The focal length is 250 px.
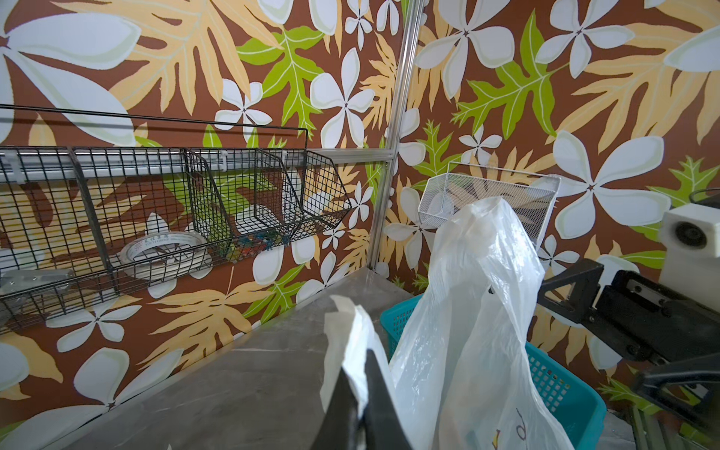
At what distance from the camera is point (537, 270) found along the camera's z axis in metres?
0.22

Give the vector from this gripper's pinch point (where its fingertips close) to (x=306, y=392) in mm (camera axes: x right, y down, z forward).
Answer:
(-99, 256, 390)

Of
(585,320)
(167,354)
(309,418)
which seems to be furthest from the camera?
(167,354)

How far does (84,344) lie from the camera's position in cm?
37.8

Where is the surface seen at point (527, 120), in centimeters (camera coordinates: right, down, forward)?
(39.0, -22.0, 58.0)

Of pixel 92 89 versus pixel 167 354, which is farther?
pixel 167 354

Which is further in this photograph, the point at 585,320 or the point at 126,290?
the point at 126,290

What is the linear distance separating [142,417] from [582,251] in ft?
2.95

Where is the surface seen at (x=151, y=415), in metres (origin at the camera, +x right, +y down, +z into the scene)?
(-0.341, 0.298, 0.414)

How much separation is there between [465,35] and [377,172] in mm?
405

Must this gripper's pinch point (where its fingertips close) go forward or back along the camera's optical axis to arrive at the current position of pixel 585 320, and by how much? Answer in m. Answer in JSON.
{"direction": "forward", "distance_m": 0.175}

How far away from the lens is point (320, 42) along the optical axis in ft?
1.68

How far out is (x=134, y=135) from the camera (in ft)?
1.12

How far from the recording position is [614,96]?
1.589ft

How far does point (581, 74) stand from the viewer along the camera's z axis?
1.669 feet

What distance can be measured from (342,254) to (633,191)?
0.70m

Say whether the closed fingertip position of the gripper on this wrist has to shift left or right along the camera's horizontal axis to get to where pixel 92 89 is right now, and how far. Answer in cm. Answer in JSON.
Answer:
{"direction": "left", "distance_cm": 31.6}

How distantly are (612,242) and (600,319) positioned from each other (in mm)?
391

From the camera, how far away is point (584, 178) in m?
0.54

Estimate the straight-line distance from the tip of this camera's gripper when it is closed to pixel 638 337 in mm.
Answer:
295

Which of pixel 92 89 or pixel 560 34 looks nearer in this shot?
pixel 92 89

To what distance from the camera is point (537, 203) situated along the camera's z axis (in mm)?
596

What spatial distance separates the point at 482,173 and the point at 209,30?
638 millimetres

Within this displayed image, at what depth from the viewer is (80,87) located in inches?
11.41

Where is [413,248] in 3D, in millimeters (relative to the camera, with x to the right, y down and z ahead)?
(185, 82, 850)

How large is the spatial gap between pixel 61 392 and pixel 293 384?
343 millimetres

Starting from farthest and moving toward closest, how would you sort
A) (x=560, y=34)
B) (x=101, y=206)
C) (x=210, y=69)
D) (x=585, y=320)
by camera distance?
(x=560, y=34) → (x=210, y=69) → (x=101, y=206) → (x=585, y=320)
